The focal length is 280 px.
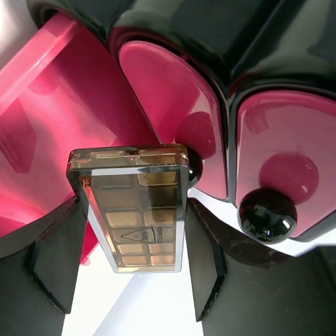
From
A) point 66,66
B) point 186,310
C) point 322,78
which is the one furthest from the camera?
point 186,310

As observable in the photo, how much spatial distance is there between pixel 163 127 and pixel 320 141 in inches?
3.50

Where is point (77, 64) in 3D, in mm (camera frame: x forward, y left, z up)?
(165, 55, 64)

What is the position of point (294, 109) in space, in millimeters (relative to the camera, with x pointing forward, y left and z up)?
(88, -39, 18)

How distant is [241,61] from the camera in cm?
9.0

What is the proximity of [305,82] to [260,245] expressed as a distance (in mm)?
48

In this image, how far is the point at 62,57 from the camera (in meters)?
0.155

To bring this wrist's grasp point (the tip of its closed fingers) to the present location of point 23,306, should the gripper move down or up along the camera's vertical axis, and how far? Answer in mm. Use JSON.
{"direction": "down", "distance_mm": 17}

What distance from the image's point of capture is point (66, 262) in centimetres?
9.7

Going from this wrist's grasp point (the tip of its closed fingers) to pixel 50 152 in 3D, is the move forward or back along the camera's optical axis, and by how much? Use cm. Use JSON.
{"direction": "forward", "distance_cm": 4.4}

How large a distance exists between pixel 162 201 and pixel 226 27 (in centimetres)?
8.0

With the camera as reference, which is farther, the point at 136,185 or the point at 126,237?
the point at 126,237

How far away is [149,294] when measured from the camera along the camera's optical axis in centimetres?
54.0

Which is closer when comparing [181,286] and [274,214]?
[274,214]

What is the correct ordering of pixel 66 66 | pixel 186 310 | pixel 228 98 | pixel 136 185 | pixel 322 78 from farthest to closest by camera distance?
pixel 186 310 → pixel 66 66 → pixel 136 185 → pixel 228 98 → pixel 322 78

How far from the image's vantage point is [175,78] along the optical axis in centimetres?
10.9

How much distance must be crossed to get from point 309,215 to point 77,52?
0.529 feet

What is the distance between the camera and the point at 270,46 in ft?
0.280

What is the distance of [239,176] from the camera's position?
0.529 ft

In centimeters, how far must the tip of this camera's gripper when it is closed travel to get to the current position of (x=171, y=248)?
5.2

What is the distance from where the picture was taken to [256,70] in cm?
8.7

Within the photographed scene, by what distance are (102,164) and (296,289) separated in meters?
0.089

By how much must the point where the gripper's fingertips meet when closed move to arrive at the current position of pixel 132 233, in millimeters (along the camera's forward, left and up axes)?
(14, 4, -21)

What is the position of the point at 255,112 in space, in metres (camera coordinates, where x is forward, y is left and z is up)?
(0.099, -0.031, 0.019)

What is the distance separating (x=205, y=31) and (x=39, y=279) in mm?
91

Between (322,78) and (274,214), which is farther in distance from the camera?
(274,214)

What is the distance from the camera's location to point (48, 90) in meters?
0.163
